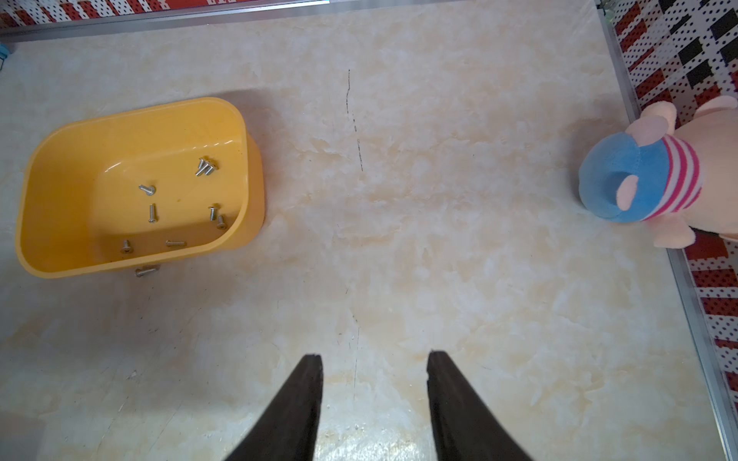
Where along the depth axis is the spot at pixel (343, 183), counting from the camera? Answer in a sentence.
The range from the camera to the spot at pixel (343, 183) is 0.333 meters.
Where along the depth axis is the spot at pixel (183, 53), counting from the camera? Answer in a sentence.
The range from the camera to the spot at pixel (183, 53) is 0.390 meters.
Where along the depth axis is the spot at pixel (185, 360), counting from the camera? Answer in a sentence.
The range from the camera to the spot at pixel (185, 360) is 0.296 meters.
